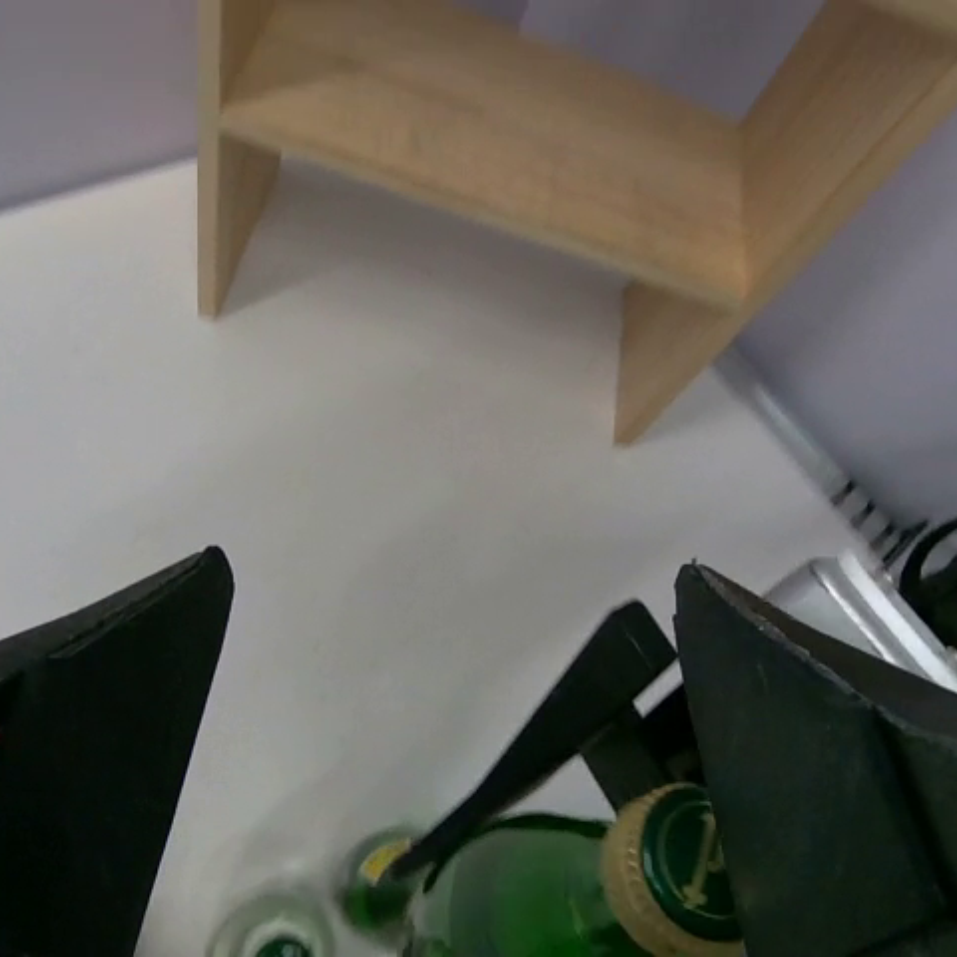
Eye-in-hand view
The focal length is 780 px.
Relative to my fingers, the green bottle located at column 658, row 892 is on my right.
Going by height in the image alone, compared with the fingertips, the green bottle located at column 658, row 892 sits lower.
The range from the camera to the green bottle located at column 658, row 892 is 15 cm.
